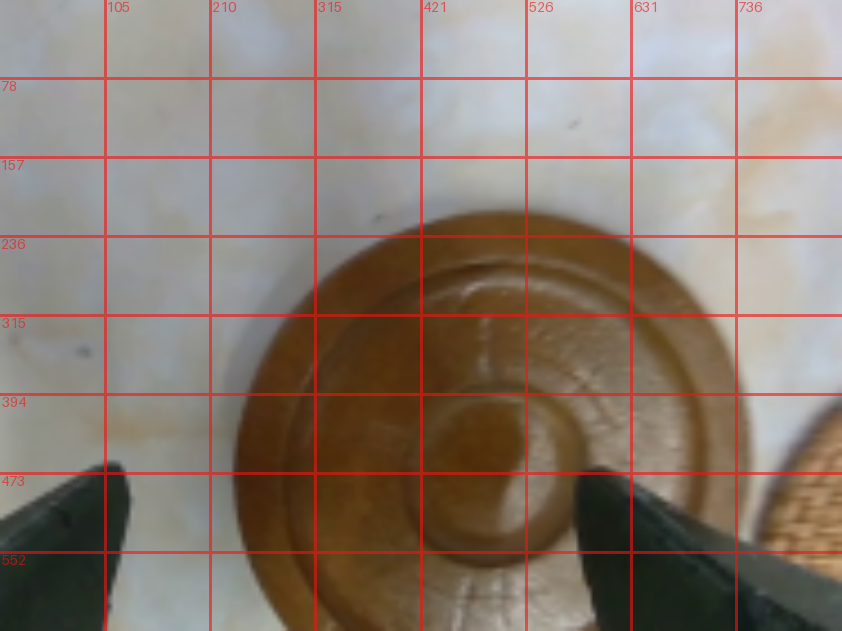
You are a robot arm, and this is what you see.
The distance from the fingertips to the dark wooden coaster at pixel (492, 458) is 0.034 m.
